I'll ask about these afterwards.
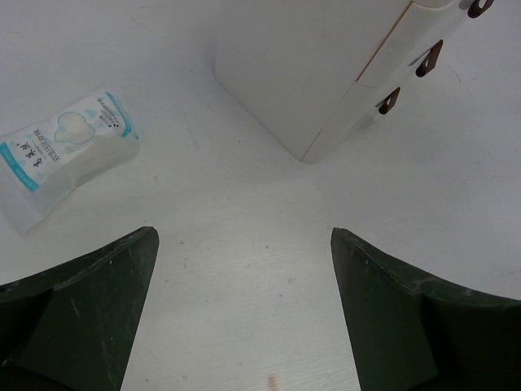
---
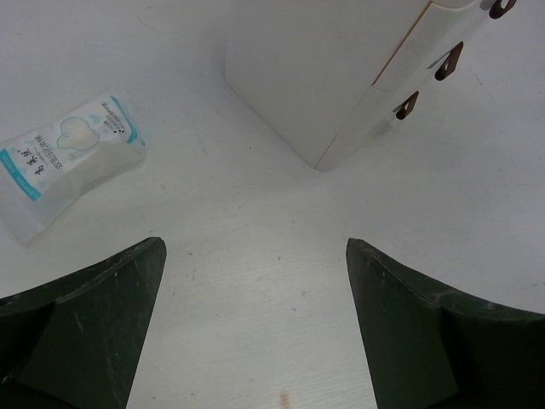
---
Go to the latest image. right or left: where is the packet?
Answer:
left
